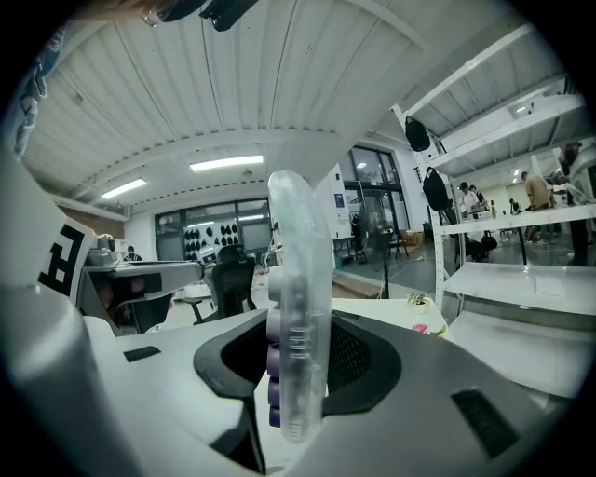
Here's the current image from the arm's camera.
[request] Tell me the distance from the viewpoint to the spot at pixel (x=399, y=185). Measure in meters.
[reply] ~5.43 meters
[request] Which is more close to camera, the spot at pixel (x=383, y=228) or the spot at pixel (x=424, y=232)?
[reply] The spot at pixel (x=383, y=228)
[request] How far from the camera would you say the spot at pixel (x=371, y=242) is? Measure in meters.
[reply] ~1.37 meters
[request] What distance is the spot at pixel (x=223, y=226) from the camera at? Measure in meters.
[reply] ~3.54 meters
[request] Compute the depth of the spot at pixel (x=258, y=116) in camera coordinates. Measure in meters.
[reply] ~1.53 meters
